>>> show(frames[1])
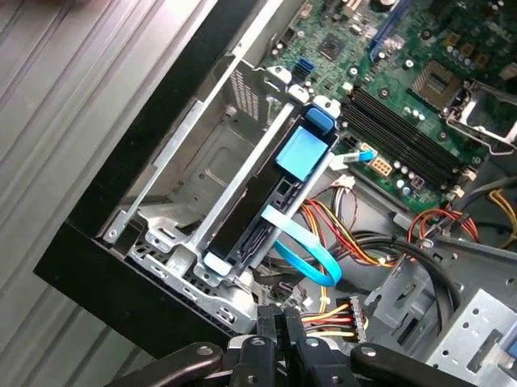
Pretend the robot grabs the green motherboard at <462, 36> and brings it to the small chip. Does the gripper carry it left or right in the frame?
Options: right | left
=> left
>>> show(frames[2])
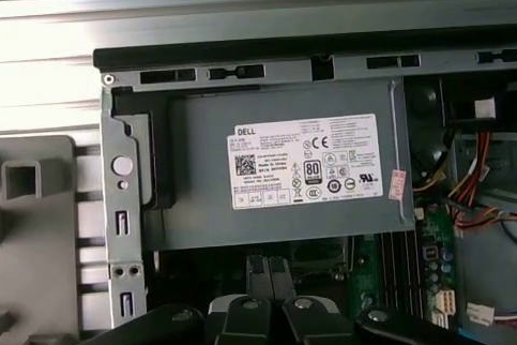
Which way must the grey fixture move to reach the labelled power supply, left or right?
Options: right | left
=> right
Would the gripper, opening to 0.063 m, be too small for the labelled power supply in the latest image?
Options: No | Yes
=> Yes
